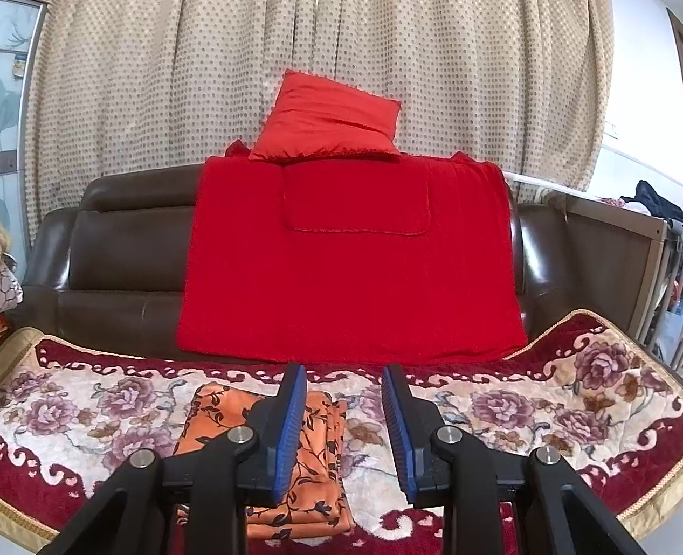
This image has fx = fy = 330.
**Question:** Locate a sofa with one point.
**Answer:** [129, 270]

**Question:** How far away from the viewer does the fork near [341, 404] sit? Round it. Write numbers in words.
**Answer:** Not visible

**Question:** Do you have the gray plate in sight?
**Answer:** No

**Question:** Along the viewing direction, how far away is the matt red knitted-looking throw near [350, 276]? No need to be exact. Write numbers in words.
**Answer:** Seven hundred seventy-nine millimetres

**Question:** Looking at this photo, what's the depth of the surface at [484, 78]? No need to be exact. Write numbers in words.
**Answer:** Nine hundred sixty-nine millimetres

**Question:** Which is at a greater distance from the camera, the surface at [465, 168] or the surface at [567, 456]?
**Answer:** The surface at [465, 168]

